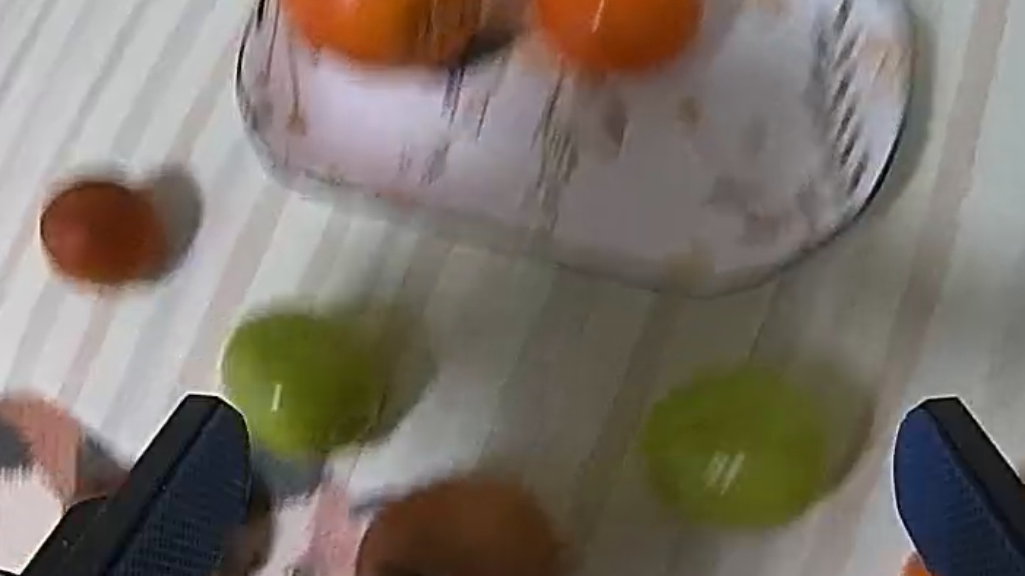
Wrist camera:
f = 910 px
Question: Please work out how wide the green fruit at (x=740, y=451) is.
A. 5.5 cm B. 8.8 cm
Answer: A. 5.5 cm

